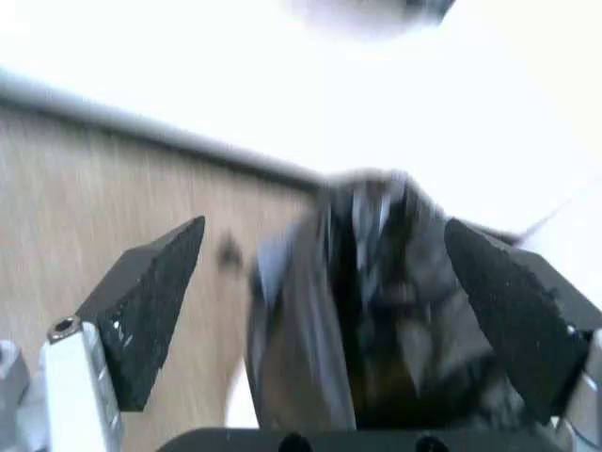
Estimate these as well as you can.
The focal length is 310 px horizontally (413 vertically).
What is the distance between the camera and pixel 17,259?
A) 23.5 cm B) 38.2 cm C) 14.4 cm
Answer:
B
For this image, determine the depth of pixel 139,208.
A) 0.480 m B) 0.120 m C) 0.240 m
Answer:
A
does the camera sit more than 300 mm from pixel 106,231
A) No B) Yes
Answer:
B
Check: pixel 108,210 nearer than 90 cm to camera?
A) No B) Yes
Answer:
B
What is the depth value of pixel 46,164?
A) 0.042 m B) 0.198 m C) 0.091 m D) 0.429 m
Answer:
D
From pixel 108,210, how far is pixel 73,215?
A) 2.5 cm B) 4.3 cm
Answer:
B
